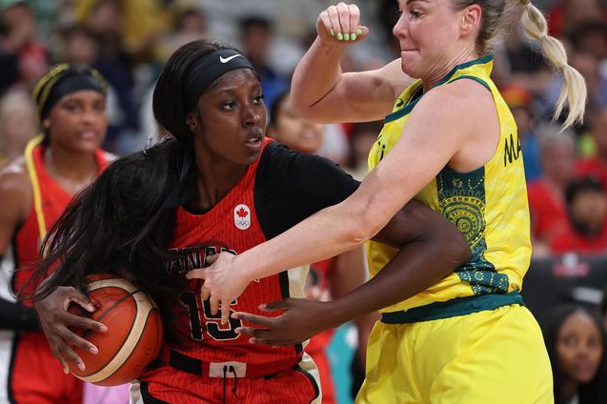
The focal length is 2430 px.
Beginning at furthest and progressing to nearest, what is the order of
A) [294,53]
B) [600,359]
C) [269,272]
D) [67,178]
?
[294,53] > [600,359] > [67,178] > [269,272]

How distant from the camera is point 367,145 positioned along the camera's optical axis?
16.9 m

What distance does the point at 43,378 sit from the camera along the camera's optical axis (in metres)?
9.35

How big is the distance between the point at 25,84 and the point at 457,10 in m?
12.5

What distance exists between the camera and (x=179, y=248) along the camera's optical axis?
7218mm

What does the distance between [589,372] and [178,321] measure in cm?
469

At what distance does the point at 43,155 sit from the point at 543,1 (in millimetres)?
17376

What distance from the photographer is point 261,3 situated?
81.3ft

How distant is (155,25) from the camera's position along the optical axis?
21.0 m

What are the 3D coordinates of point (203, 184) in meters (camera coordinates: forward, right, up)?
(7.31, -0.30, 0.05)

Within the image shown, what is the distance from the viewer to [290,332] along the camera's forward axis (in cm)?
663

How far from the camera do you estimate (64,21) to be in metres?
20.4

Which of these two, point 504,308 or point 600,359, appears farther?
point 600,359

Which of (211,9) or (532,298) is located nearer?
(532,298)

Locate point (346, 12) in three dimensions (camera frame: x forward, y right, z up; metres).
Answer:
(7.13, 0.13, 0.55)

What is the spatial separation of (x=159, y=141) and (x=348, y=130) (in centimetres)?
1224

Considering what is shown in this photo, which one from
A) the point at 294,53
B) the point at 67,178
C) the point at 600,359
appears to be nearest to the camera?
the point at 67,178

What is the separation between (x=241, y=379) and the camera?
24.1 ft

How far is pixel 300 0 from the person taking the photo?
902 inches

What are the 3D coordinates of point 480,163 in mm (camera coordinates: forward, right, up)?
(6869, 500, 109)

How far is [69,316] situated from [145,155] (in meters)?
0.62

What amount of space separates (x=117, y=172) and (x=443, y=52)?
1097mm

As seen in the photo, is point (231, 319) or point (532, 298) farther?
point (532, 298)
